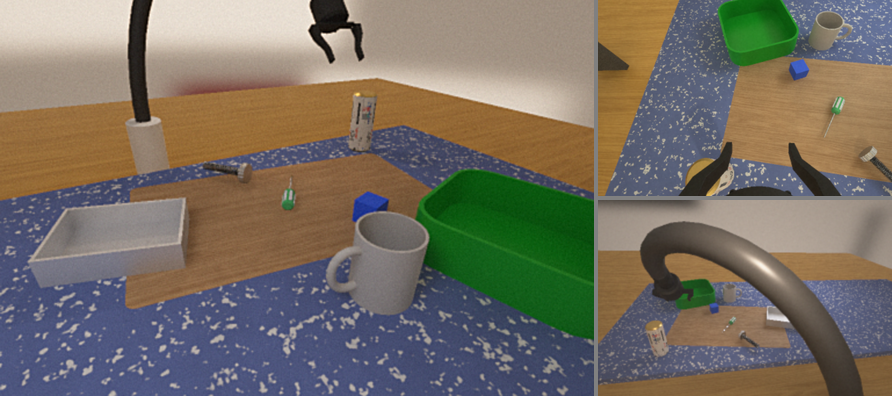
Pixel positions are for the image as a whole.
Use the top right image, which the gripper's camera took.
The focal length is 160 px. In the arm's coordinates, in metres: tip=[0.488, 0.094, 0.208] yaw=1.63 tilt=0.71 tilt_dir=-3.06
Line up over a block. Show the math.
Block: pixel (798, 69)
Going straight down, the gripper lands at: (762, 157)
Gap right in the picture: about 0.099 m
Gap up in the picture: about 0.214 m
Picture right, in the arm's axes = (cos(yaw), sin(yaw)) = (cos(1.63), sin(1.63)) = (-0.059, 0.998)
Picture up, in the arm's axes = (-sin(yaw), cos(yaw)) = (-0.998, -0.059)
Move = gap right * picture right + gap up * picture up = 0.099 * (-0.059, 0.998) + 0.214 * (-0.998, -0.059) = (-0.219, 0.086) m
Goal = tip + move = (0.488, 0.094) + (-0.219, 0.086) = (0.269, 0.180) m
Length of the move = sqrt((-0.219)^2 + 0.086^2) = 0.235 m
Lined up to begin with (within 0.02 m)? 0.235 >= 0.02, so no
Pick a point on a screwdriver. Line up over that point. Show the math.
Screwdriver: pixel (836, 109)
Going straight down, the gripper lands at: (762, 157)
Gap right in the picture: about 0.184 m
Gap up in the picture: about 0.107 m
Picture right, in the arm's axes = (cos(yaw), sin(yaw)) = (cos(1.63), sin(1.63)) = (-0.059, 0.998)
Picture up, in the arm's axes = (-sin(yaw), cos(yaw)) = (-0.998, -0.059)
Move = gap right * picture right + gap up * picture up = 0.184 * (-0.059, 0.998) + 0.107 * (-0.998, -0.059) = (-0.118, 0.177) m
Goal = tip + move = (0.488, 0.094) + (-0.118, 0.177) = (0.370, 0.271) m
Length of the move = sqrt((-0.118)^2 + 0.177^2) = 0.213 m
Lined up to begin with (within 0.02 m)? 0.213 >= 0.02, so no
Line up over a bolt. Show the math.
Bolt: pixel (870, 156)
Going straight down, the gripper lands at: (762, 157)
Gap right in the picture: about 0.223 m
Gap up in the picture: about 0.004 m
Picture right, in the arm's axes = (cos(yaw), sin(yaw)) = (cos(1.63), sin(1.63)) = (-0.059, 0.998)
Picture up, in the arm's axes = (-sin(yaw), cos(yaw)) = (-0.998, -0.059)
Move = gap right * picture right + gap up * picture up = 0.223 * (-0.059, 0.998) + 0.004 * (-0.998, -0.059) = (-0.017, 0.222) m
Goal = tip + move = (0.488, 0.094) + (-0.017, 0.222) = (0.471, 0.316) m
Length of the move = sqrt((-0.017)^2 + 0.222^2) = 0.223 m
Lined up to begin with (within 0.02 m)? 0.223 >= 0.02, so no
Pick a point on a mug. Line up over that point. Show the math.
Mug: pixel (825, 35)
Going straight down, the gripper lands at: (762, 157)
Gap right in the picture: about 0.182 m
Gap up in the picture: about 0.312 m
Picture right, in the arm's axes = (cos(yaw), sin(yaw)) = (cos(1.63), sin(1.63)) = (-0.059, 0.998)
Picture up, in the arm's axes = (-sin(yaw), cos(yaw)) = (-0.998, -0.059)
Move = gap right * picture right + gap up * picture up = 0.182 * (-0.059, 0.998) + 0.312 * (-0.998, -0.059) = (-0.322, 0.163) m
Goal = tip + move = (0.488, 0.094) + (-0.322, 0.163) = (0.166, 0.257) m
Length of the move = sqrt((-0.322)^2 + 0.163^2) = 0.361 m
Lined up to begin with (within 0.02 m)? 0.361 >= 0.02, so no
